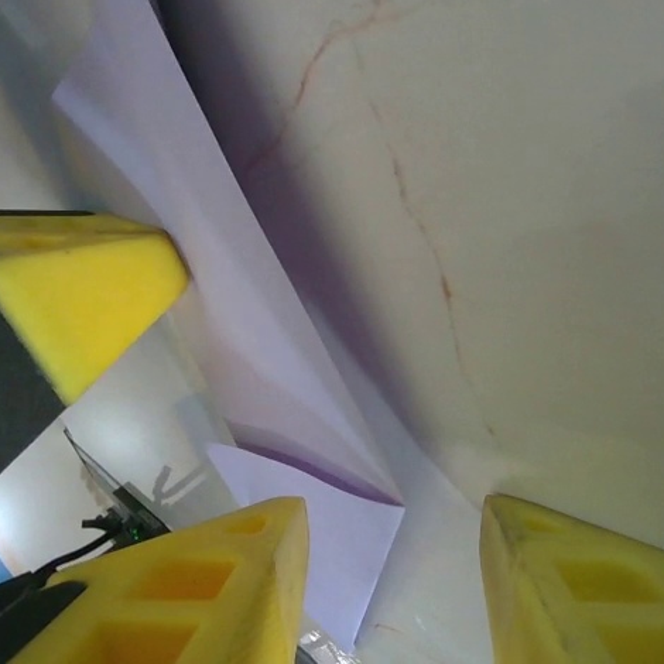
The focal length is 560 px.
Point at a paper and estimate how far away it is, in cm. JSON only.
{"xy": [143, 147], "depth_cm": 12.2}
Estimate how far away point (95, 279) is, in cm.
12.1
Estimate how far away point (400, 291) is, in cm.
8.2
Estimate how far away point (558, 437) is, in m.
0.07
